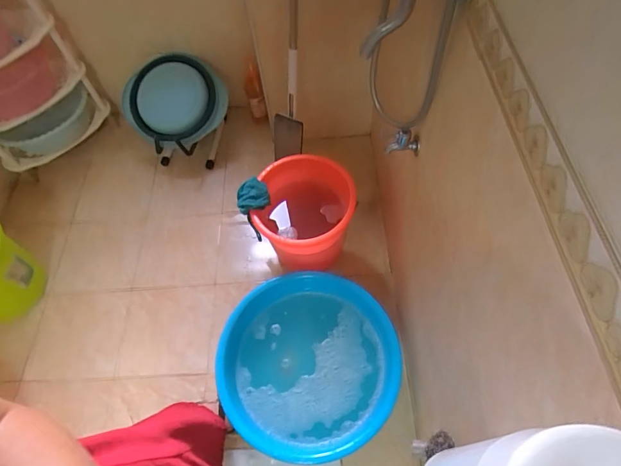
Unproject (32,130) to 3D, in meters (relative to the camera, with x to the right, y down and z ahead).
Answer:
(-0.996, -0.367, 1.385)

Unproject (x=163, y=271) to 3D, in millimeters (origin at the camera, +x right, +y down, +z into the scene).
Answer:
(-530, 140, 1398)

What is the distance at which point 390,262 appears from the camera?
1.30 m

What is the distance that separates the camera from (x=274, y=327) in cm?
117.0

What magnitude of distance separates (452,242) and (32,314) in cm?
141.4

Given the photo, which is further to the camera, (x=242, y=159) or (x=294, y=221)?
(x=242, y=159)

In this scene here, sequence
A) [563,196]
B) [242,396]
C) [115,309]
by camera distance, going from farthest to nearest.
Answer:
1. [115,309]
2. [242,396]
3. [563,196]

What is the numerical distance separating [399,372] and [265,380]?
1.235ft

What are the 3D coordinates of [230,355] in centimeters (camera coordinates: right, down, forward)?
(-22.7, 35.0, 110.1)

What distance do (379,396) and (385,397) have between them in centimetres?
1.5

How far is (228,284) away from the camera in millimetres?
1343

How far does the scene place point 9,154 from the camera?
1.45m

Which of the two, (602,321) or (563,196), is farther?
(563,196)

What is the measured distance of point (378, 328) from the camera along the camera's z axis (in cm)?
112.7

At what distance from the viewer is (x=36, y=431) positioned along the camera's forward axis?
267mm

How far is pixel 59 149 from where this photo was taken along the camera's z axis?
1.49 metres

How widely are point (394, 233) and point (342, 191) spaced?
0.733 ft

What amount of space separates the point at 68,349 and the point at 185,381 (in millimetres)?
411

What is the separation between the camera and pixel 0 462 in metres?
0.24

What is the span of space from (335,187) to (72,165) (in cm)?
116.6

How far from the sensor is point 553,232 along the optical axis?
1.281 feet

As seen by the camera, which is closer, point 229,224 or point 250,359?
point 250,359

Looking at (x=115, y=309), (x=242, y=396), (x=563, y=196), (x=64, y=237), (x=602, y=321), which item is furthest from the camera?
(x=64, y=237)
